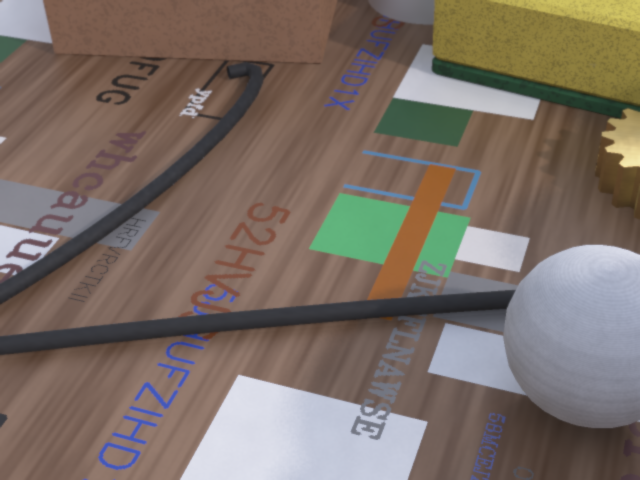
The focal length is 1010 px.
**Question:** Which one is farther, camera-wise: the spot at (x=611, y=256) or the spot at (x=131, y=47)?
**Answer:** spot at (x=131, y=47)

**Question:** What's the range from the camera to the ball at pixel (x=579, y=336) (cm)?
**Answer:** 21.8

**Question:** Give me the range from the camera to the spot at (x=592, y=235). Report lengths in cm.
**Answer:** 29.9

**Question:** Is the spot at (x=289, y=10) or is the spot at (x=573, y=406) the farther one from the camera?
**Answer:** spot at (x=289, y=10)

**Question:** Farther one, the spot at (x=536, y=397) or the spot at (x=626, y=106)?
**Answer:** spot at (x=626, y=106)

**Question:** What distance is there between the spot at (x=592, y=235) and the ball at pixel (x=579, y=336) (cm)?
**Answer:** 8.8

